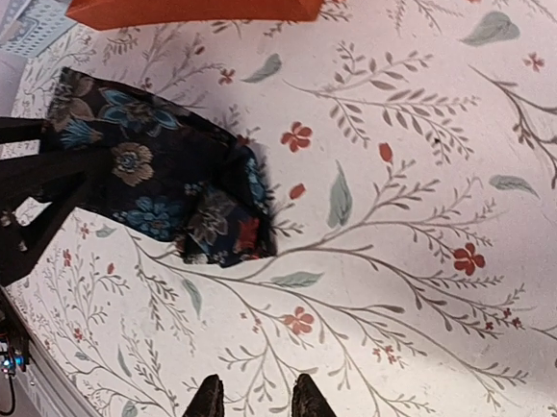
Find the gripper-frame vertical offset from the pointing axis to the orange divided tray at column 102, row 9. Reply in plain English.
In gripper coordinates, the vertical correction needed to align with the orange divided tray at column 102, row 9 is 15.7 cm up.
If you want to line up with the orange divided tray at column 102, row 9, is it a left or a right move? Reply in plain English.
To grasp the orange divided tray at column 102, row 9, the jaws have to slide left.
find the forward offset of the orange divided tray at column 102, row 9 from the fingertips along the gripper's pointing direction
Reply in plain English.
The orange divided tray at column 102, row 9 lies ahead of the gripper tips, along the gripper axis, by 22.4 cm.
